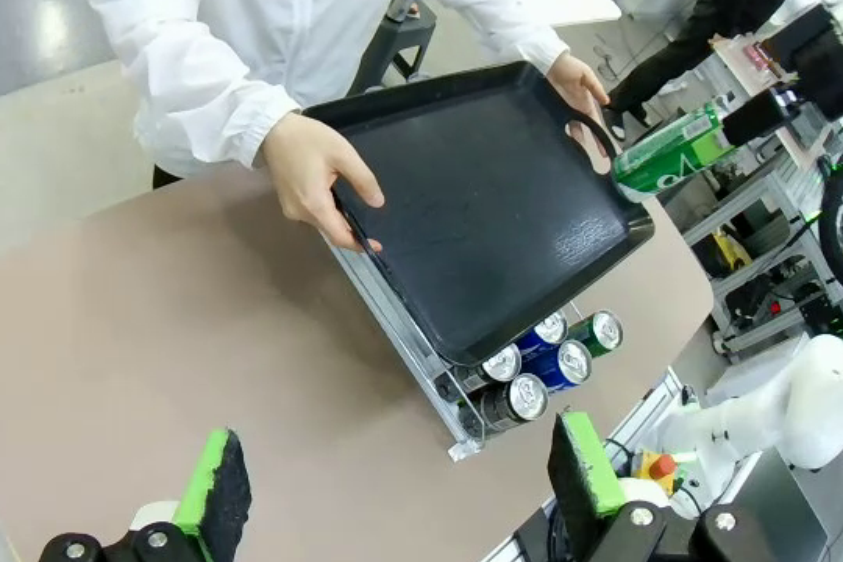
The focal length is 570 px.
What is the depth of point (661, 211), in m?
1.02
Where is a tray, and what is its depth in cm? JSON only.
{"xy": [481, 206], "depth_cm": 60.7}
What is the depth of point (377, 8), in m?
0.71
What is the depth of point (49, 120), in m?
1.60
